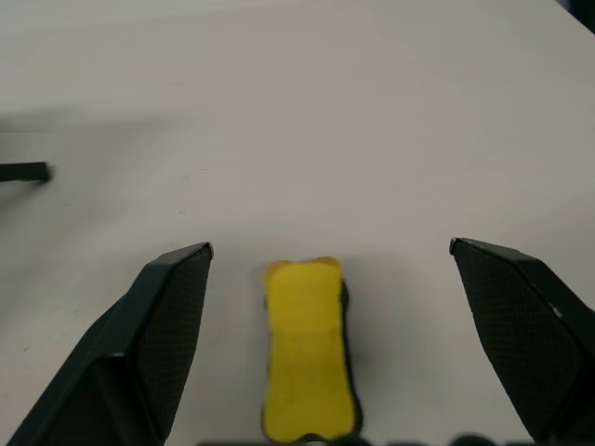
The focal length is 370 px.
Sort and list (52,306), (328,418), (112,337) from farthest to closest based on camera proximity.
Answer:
(52,306)
(328,418)
(112,337)

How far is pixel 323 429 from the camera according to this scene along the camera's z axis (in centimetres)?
13.1

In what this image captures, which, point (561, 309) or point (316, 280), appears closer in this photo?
point (561, 309)

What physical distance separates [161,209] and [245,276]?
0.07 m

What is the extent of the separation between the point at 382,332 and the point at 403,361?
0.01 metres

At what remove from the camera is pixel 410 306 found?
6.85 inches

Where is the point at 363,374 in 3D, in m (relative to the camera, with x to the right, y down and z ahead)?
(0.031, 0.066, 0.159)

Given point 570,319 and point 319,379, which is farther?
point 319,379

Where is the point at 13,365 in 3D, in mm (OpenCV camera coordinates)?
(-127, 65, 164)

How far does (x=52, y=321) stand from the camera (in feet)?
0.58

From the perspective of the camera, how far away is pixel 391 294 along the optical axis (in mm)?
179

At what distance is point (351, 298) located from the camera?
0.18 m

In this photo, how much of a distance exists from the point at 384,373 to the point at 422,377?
1.6 centimetres

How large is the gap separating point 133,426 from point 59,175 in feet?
0.79

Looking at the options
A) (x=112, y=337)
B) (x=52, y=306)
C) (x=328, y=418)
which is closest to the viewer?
(x=112, y=337)

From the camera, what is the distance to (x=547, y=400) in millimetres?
66

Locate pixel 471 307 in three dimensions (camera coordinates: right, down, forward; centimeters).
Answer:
(4.7, 2.2, 9.6)

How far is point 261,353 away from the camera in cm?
16.9

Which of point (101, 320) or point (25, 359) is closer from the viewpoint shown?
point (101, 320)

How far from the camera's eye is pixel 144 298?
68 millimetres

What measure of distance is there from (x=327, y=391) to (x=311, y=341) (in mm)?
20

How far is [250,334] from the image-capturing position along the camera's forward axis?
17.4 centimetres

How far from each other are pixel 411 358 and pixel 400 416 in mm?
24
